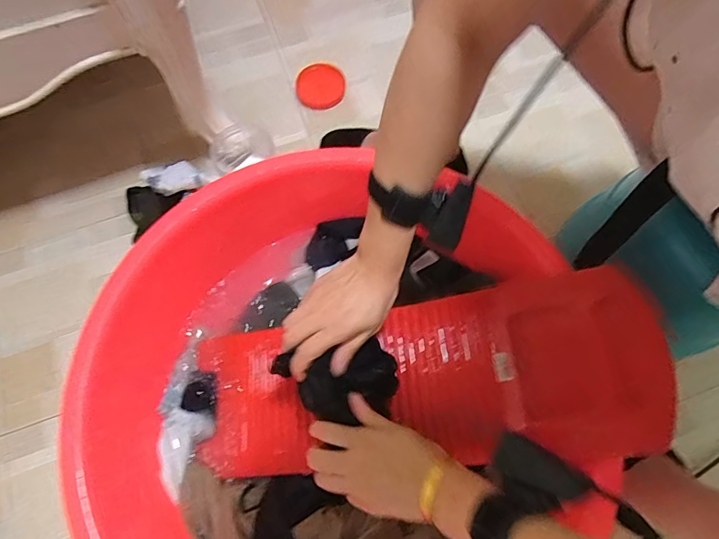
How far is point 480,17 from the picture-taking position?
1.067 feet

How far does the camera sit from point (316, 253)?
2.176ft

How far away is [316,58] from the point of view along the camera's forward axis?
2.850 feet

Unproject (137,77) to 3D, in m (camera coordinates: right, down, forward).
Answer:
(-0.427, -0.369, 0.834)

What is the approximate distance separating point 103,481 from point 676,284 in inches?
28.76

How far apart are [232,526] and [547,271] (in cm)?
47.0

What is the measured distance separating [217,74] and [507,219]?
65.5 centimetres

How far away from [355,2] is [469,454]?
90.7 centimetres

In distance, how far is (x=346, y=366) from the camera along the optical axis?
0.451m

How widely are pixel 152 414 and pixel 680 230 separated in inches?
27.34

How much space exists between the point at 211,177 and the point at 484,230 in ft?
1.495

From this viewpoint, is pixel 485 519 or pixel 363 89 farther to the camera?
pixel 363 89

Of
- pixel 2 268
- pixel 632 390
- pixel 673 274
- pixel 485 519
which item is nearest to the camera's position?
pixel 485 519

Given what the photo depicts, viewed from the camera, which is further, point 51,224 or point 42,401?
point 51,224

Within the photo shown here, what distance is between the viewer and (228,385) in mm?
595

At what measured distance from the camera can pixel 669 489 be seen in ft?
1.371

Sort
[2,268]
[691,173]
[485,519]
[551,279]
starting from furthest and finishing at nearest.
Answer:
[2,268] → [551,279] → [485,519] → [691,173]

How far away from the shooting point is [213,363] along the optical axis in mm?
614

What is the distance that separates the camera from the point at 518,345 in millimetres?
483

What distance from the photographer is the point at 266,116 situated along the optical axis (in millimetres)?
796

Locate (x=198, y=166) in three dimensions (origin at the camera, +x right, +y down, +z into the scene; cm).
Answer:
(-27.4, -17.5, 73.9)

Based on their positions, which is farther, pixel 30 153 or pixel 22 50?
pixel 30 153

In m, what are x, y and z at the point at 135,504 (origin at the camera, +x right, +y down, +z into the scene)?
(-0.262, 0.275, 0.509)
